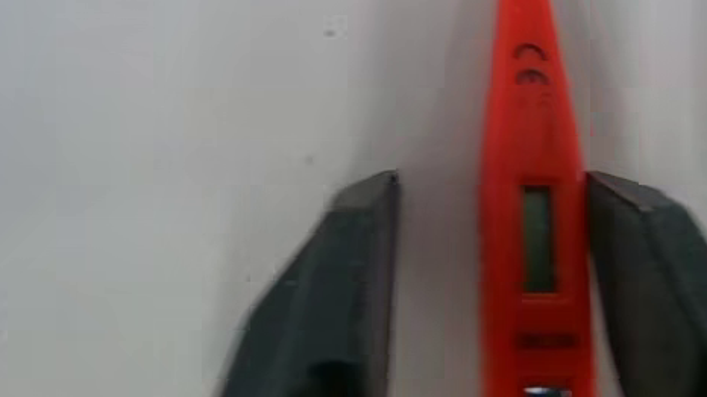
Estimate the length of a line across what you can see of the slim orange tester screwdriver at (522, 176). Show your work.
Actual size ≈ 1.8 cm
Edges: (482, 177), (585, 175)
Apparent size = √((585 − 482)² + (177 − 175)²) = 103 px
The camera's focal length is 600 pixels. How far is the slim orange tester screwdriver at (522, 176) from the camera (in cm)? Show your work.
Depth = focal length × actual size / apparent size = 600 × 1.8 / 103 = 10.5 cm
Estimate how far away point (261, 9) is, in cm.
10.9
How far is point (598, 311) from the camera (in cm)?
10.1
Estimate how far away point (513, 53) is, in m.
0.11
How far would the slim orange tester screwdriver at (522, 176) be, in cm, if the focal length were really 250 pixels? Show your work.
Depth = focal length × actual size / apparent size = 250 × 1.8 / 103 = 4.4 cm
